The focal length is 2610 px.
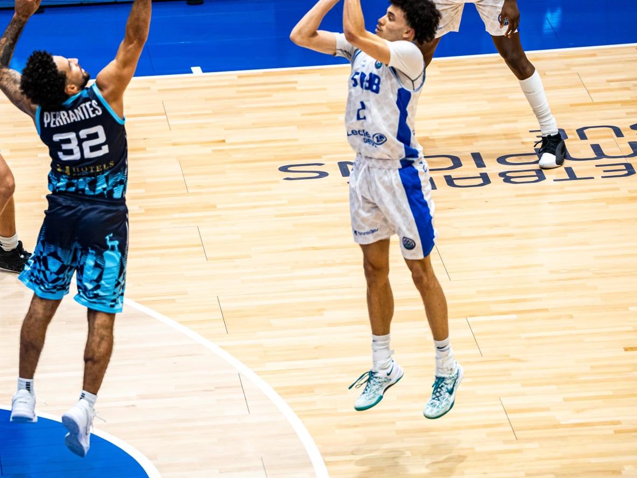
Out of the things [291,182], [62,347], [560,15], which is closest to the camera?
[62,347]

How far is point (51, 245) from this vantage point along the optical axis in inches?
430

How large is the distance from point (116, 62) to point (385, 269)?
65.7 inches

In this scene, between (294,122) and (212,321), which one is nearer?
(212,321)

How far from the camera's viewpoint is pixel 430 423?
11.8 metres

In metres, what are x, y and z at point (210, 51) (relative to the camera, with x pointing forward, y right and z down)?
(21.60, -0.89, -1.55)

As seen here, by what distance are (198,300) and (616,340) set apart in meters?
2.41

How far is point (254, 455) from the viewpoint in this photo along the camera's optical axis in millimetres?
11406

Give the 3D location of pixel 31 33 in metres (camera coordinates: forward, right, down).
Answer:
(22.54, -2.48, -1.78)

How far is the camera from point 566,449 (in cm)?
1128

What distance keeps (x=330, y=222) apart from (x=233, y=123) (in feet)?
10.1

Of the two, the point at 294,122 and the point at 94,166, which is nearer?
the point at 94,166

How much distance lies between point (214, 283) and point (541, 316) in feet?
6.49

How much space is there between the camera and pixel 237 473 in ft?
36.7

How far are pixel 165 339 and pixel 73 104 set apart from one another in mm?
3051

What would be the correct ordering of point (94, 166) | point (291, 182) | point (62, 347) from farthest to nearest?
point (291, 182) → point (62, 347) → point (94, 166)

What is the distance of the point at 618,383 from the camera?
12203mm

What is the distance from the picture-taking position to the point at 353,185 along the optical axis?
11173 millimetres

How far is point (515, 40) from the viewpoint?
16604 mm

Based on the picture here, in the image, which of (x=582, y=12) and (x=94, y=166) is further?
(x=582, y=12)

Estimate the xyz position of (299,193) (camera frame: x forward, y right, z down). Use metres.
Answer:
(16.36, -0.12, -0.28)

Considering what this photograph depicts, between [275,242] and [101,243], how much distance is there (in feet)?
14.4

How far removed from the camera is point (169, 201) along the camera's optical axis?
53.5ft
